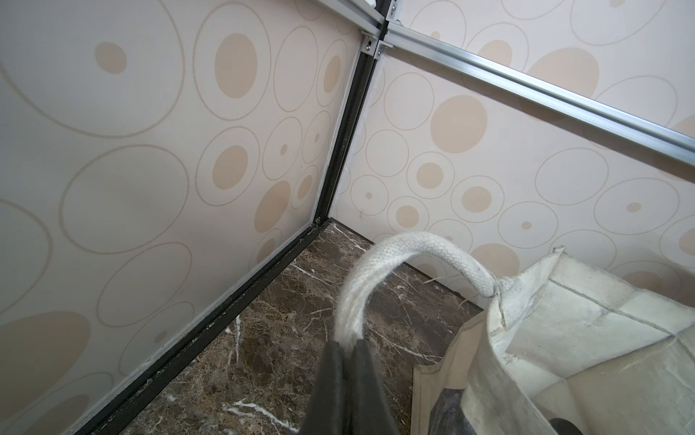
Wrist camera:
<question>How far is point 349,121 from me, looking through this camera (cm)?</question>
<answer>Close to 55.5 centimeters.</answer>
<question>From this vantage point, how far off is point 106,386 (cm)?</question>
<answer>Somewhere near 29.7 centimeters.</answer>
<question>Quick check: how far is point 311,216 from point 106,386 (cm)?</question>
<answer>It's about 48.6 centimeters.</answer>
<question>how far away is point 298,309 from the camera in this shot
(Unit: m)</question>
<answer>The depth is 0.429 meters.</answer>
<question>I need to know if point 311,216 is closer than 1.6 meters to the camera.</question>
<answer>yes</answer>
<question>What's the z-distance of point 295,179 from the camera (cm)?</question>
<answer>49.7 centimeters from the camera.</answer>
